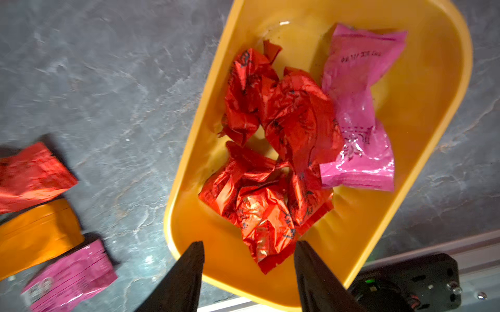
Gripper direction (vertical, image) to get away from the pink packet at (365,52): down.
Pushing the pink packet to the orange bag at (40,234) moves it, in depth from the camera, farther
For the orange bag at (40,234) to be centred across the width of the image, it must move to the right.
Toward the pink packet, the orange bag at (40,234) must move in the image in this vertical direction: up.
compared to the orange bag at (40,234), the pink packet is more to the right in this shot.
